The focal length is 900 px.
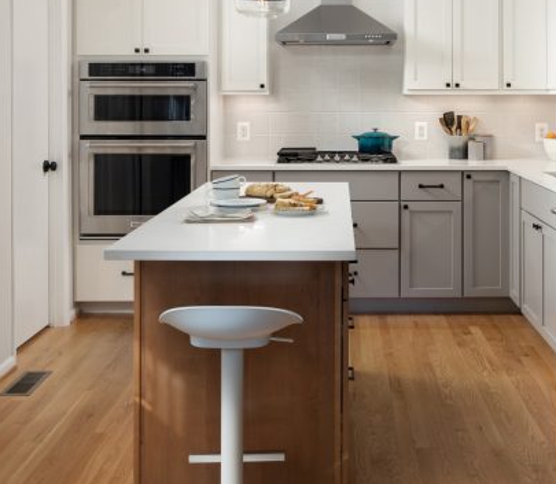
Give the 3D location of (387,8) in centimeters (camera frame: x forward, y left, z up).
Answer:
(613, -76, 161)

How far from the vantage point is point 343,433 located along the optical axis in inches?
112

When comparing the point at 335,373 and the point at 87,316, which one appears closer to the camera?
the point at 335,373

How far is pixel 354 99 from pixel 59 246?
7.43ft

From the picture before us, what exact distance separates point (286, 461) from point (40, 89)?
3087 mm

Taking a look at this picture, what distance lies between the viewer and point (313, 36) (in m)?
5.67

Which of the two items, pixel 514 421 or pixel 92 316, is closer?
pixel 514 421

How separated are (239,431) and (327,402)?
0.49 m

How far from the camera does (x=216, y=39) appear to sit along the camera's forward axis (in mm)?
5775

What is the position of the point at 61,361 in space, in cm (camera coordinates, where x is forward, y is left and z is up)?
(468, 113, -62)

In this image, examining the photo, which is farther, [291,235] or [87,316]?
[87,316]

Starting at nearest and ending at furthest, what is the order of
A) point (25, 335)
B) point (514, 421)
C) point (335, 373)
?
1. point (335, 373)
2. point (514, 421)
3. point (25, 335)

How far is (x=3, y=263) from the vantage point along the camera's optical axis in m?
4.37

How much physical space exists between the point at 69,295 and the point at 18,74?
57.2 inches

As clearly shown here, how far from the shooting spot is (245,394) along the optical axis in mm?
2822

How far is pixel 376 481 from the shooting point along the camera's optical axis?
316 centimetres

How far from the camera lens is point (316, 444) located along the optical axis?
2833 millimetres

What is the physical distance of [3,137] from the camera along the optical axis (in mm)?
4312

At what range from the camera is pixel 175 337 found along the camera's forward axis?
2.78 m

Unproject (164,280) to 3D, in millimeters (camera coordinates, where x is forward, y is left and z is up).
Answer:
(2758, 351, -118)

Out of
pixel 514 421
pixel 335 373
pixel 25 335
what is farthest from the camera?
pixel 25 335

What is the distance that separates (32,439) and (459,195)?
315 centimetres

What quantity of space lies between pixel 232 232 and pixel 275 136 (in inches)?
132
